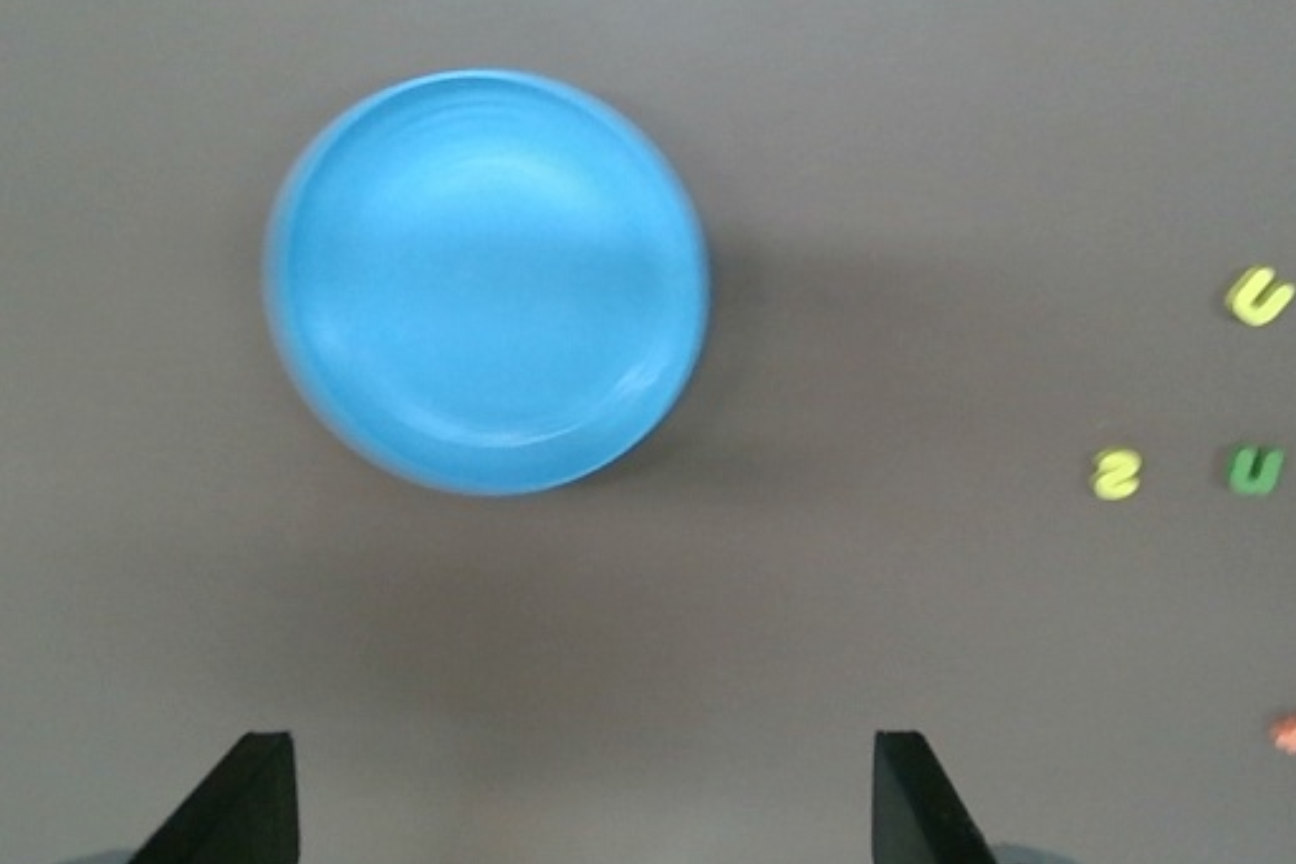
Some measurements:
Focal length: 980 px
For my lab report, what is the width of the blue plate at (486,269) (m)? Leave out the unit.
0.199

